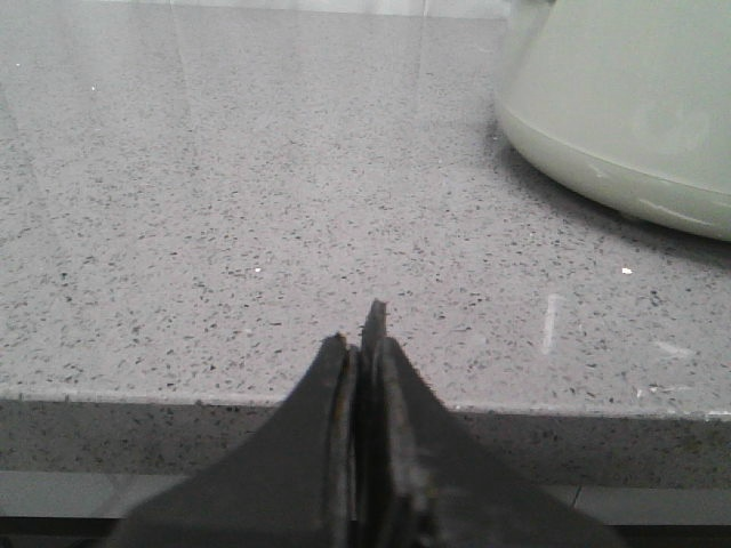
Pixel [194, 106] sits 403 mm from the camera.
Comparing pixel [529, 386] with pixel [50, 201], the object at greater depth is pixel [50, 201].
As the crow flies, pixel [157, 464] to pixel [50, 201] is 157 mm.
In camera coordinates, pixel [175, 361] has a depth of 189 mm.
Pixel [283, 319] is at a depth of 209 mm.
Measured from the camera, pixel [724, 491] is 191 mm away.
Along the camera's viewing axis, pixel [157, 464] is 187 mm out.
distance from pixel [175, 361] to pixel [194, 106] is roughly 262 mm
